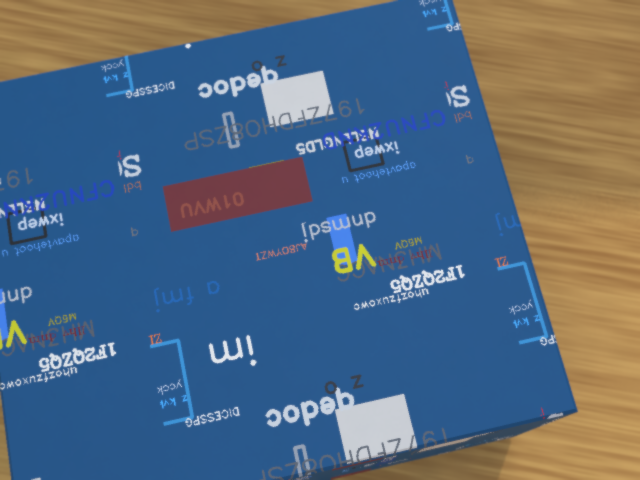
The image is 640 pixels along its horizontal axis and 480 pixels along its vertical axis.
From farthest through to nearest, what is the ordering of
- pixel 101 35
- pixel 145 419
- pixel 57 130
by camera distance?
pixel 101 35 > pixel 57 130 > pixel 145 419

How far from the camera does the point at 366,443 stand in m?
0.207

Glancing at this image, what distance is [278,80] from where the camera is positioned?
23.4 centimetres

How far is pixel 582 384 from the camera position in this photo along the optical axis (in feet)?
0.944

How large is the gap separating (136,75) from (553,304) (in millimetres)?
152

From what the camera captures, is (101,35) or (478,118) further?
(101,35)

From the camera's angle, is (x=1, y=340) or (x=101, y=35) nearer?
(x=1, y=340)

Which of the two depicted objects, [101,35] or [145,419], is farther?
[101,35]

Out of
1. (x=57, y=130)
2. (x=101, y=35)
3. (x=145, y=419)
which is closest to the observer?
(x=145, y=419)

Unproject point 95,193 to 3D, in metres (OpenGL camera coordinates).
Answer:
(-0.056, 0.012, -0.225)

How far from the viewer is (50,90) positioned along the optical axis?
0.765ft

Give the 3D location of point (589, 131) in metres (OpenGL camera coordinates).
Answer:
(0.093, 0.037, -0.313)

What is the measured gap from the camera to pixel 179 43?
323 millimetres

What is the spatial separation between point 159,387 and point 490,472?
120mm

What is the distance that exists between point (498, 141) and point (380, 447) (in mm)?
141

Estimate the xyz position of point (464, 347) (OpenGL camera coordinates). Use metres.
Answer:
(0.034, -0.025, -0.213)

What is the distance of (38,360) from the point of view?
21.3 centimetres

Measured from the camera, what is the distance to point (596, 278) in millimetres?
298

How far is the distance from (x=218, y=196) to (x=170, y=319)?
1.29 inches

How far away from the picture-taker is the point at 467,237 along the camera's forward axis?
22.1cm

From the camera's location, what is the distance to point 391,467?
28.1cm

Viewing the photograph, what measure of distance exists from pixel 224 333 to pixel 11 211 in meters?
0.062
